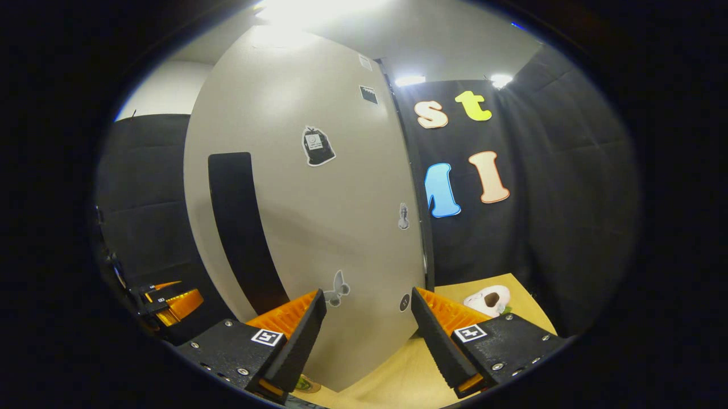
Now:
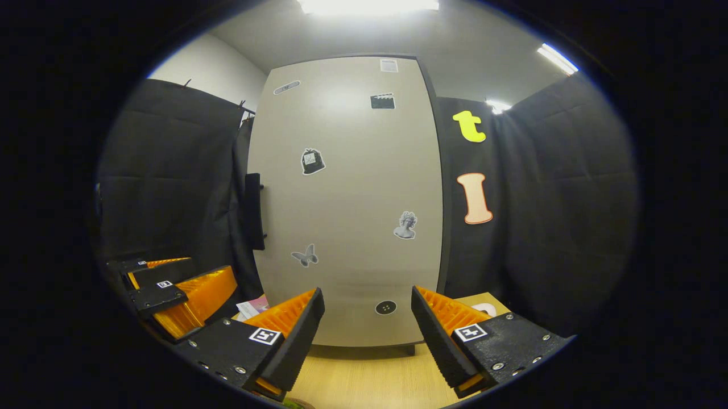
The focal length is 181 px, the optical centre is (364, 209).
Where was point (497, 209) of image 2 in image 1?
[513, 185]
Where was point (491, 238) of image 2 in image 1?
[510, 216]
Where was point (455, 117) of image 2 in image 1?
[457, 99]
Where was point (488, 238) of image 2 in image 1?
[508, 216]
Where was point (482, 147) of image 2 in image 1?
[489, 125]
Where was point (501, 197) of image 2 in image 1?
[516, 173]
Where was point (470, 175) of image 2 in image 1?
[481, 154]
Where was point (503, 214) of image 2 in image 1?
[521, 190]
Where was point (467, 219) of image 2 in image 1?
[484, 198]
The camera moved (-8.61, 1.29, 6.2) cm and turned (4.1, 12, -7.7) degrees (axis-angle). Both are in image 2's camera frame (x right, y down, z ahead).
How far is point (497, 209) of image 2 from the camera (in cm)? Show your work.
Match in image 1: (513, 185)
Lens distortion: too large to triangulate
Depth ≈ 73.7 cm
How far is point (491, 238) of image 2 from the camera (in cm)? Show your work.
Match in image 1: (510, 216)
Lens distortion: too large to triangulate
Depth ≈ 72.2 cm
